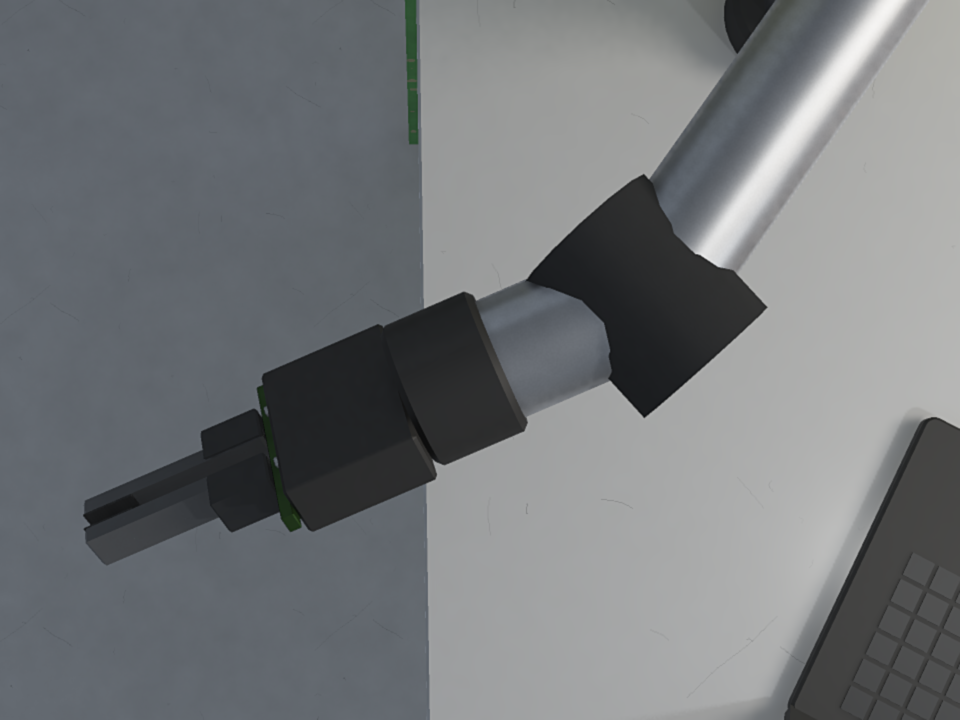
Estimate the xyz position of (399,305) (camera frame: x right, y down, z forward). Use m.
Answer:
(-0.097, -0.066, 1.732)

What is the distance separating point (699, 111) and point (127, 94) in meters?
1.25

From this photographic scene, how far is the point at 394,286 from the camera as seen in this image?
1.74 metres

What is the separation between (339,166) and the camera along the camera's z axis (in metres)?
1.75

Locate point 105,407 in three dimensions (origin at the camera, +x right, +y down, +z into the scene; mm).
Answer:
(-442, 56, 1700)

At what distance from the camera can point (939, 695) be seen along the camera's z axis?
0.92 meters

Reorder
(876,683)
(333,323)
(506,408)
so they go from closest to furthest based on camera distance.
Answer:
1. (506,408)
2. (876,683)
3. (333,323)

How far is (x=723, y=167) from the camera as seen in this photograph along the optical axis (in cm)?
62.0

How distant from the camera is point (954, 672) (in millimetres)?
924

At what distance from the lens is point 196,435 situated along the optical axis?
1.70 meters

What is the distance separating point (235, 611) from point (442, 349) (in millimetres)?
1129

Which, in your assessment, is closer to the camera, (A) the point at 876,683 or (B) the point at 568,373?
(B) the point at 568,373

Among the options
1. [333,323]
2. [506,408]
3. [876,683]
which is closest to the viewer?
[506,408]

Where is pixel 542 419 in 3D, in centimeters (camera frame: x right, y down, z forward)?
(4.1, 3.9, 95.0)

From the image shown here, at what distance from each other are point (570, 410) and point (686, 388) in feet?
0.26

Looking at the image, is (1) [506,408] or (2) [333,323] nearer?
(1) [506,408]

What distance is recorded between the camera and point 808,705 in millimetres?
918

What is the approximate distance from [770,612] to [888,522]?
9.7cm

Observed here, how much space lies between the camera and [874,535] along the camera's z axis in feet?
3.07

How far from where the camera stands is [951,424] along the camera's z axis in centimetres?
95.0

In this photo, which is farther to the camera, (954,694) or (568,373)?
(954,694)

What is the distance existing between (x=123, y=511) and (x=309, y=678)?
1063mm

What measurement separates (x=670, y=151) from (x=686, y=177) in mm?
26
